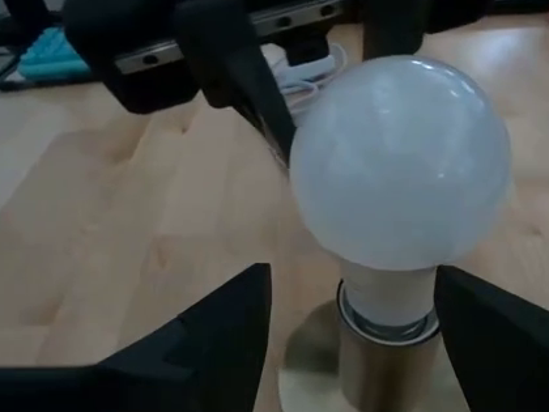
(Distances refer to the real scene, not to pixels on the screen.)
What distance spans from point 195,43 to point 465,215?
0.424ft

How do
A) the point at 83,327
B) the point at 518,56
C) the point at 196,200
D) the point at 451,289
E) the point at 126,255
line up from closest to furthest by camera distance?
the point at 451,289
the point at 83,327
the point at 126,255
the point at 196,200
the point at 518,56

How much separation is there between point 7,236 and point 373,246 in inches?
11.97

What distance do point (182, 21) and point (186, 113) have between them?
10.29 inches

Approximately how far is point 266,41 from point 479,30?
41.2 centimetres

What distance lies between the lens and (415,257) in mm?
103

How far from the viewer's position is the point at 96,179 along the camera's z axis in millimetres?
359

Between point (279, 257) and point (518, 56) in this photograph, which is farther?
point (518, 56)

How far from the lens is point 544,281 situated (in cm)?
23.4

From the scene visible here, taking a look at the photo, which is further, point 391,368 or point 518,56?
point 518,56

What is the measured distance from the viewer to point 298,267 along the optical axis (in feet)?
0.874

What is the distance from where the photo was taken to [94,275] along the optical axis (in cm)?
28.1

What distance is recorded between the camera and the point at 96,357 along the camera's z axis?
0.237 m

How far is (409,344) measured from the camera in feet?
0.479

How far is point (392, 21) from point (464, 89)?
9.0cm

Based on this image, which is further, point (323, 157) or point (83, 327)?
point (83, 327)

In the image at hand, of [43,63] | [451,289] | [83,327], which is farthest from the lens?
[43,63]

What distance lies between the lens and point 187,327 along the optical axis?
0.077 meters

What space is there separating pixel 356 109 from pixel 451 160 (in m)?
0.025

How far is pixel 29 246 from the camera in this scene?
308mm

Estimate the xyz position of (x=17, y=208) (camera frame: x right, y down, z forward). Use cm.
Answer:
(-19.6, 0.2, 34.2)

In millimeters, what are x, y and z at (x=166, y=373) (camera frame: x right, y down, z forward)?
(-16, 25, 64)

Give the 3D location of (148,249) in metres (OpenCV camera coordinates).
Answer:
(-0.084, 0.029, 0.294)
